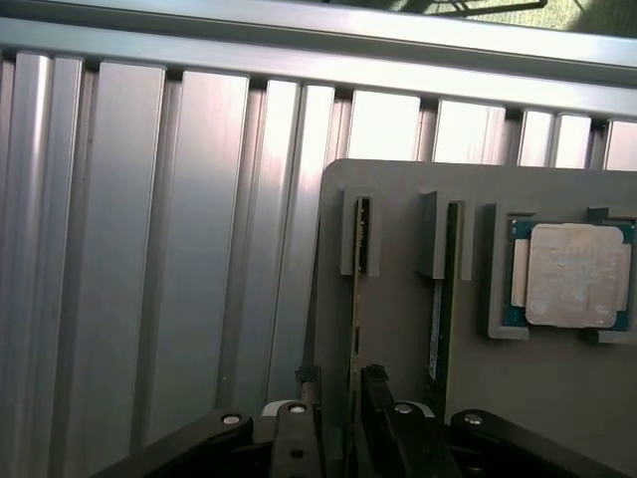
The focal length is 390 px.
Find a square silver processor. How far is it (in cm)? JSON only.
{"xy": [573, 274], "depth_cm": 16.2}
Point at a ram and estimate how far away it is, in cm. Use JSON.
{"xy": [356, 298], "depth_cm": 15.9}
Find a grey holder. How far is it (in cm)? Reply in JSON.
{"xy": [398, 199], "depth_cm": 17.5}
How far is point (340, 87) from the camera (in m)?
0.18
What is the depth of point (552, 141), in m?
0.18
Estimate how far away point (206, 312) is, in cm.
18.5
